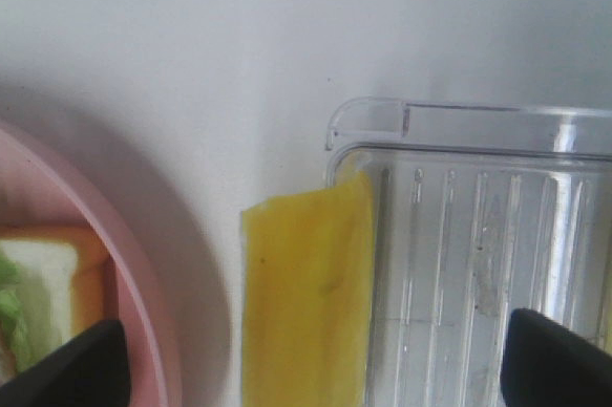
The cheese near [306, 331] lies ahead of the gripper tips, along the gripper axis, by 1.1 centimetres.
